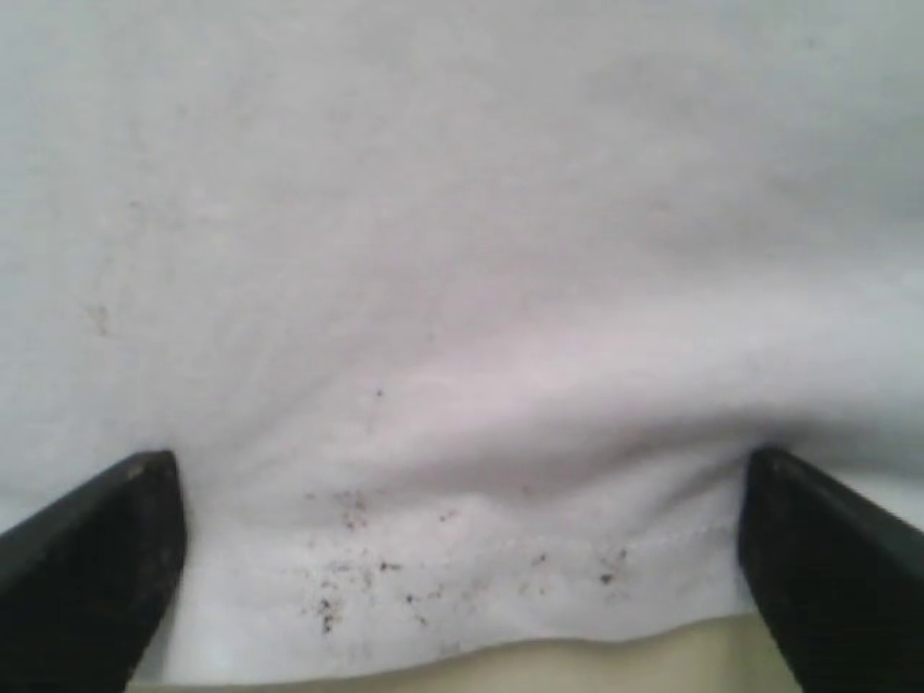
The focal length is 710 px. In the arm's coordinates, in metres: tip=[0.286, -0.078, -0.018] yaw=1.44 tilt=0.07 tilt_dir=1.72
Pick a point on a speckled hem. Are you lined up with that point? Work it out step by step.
Speckled hem: pixel (462, 565)
Spot straight below the gripper: (469, 504)
Gap right in the image: about -0.002 m
Gap up in the image: about -0.008 m
Image right, in the arm's axes = (cos(yaw), sin(yaw)) = (cos(1.44), sin(1.44)) = (0.130, 0.991)
Image up, in the arm's axes = (-sin(yaw), cos(yaw)) = (-0.991, 0.130)
Move = gap right * image right + gap up * image up = -0.002 * (0.130, 0.991) + (-0.008) * (-0.991, 0.130) = (0.008, -0.003) m
Target = tip + move = (0.286, -0.078) + (0.008, -0.003) = (0.294, -0.081) m
Length of the move = sqrt(0.008^2 + (-0.003)^2) = 0.009 m
Lined up (within 0.02 m)? 0.009 < 0.02, so yes
